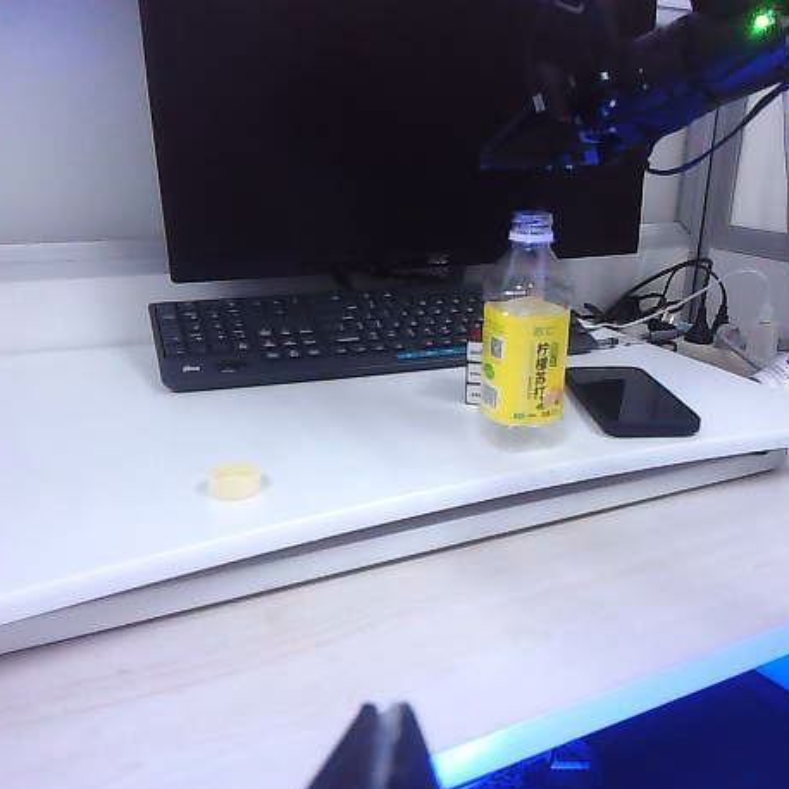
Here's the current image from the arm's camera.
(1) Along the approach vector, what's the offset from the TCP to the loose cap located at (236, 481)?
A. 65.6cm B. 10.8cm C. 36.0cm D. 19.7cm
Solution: C.
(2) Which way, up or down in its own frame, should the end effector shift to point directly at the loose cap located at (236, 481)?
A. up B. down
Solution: B.
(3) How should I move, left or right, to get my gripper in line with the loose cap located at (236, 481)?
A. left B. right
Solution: A.
